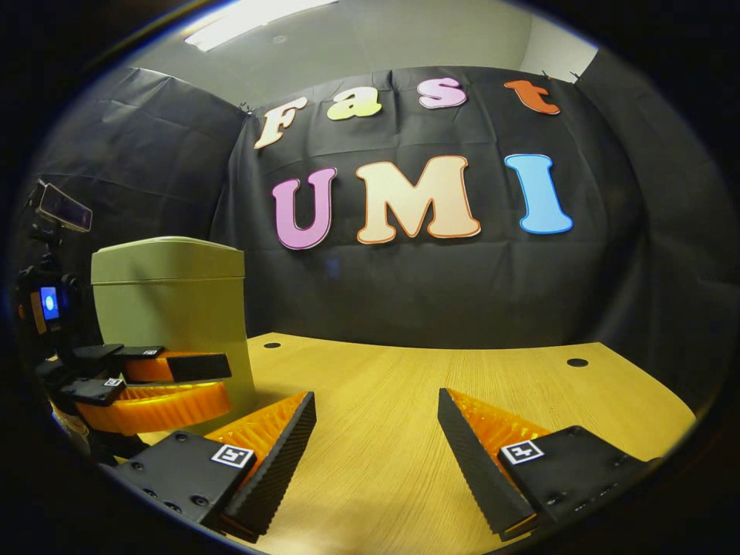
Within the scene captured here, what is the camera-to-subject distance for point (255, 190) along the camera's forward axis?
96.1cm

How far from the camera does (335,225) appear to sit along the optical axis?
0.814m

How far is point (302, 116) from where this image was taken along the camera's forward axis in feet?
2.946

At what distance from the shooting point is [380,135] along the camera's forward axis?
0.752 meters

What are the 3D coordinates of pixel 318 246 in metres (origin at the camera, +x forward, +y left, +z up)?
(0.842, 0.179, 0.124)

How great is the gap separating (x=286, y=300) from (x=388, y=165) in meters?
0.671

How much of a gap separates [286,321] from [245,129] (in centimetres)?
120.8

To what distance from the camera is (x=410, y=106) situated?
711mm

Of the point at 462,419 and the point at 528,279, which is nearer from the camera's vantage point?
the point at 462,419

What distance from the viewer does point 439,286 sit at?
68.5 cm

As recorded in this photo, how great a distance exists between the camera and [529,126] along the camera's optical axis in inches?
21.48

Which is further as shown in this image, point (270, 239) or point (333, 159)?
point (270, 239)

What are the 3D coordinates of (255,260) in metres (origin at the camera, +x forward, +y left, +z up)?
(0.970, 0.490, 0.087)

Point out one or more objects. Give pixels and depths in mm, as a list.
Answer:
- bin (173, 308): 202 mm

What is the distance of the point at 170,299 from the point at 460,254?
0.668 meters

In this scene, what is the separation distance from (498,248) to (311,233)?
0.615 m

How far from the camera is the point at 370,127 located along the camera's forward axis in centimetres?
76.8
